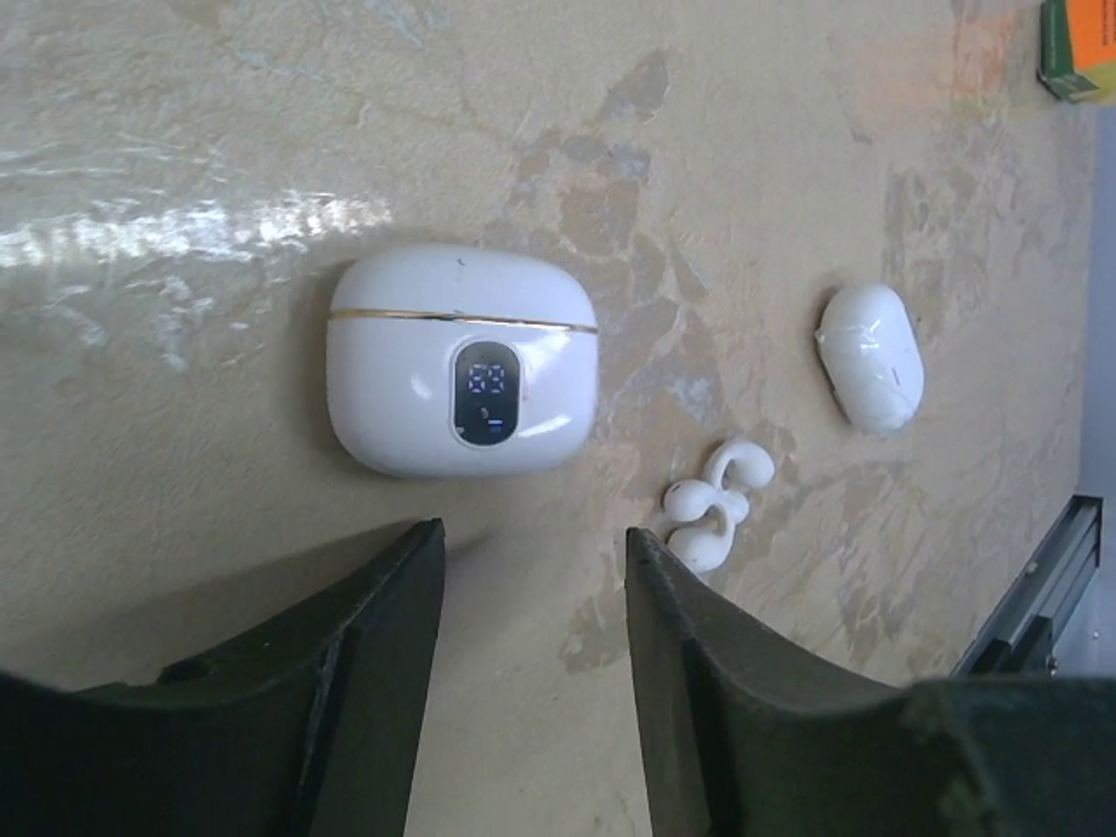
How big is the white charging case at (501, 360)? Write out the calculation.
True size ~ 5.3 cm
Endpoints: (328, 360), (597, 360)
Apparent size = 597 - 328 = 269 px
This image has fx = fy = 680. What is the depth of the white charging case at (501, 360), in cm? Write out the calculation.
Distance from the camera = focal length * true size / apparent size = 680 * 5.3 / 269 = 13.4 cm
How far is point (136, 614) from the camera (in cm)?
11.4
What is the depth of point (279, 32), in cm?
12.1
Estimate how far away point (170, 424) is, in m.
0.115
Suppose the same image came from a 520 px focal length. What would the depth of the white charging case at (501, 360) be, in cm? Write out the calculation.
Distance from the camera = focal length * true size / apparent size = 520 * 5.3 / 269 = 10.2 cm
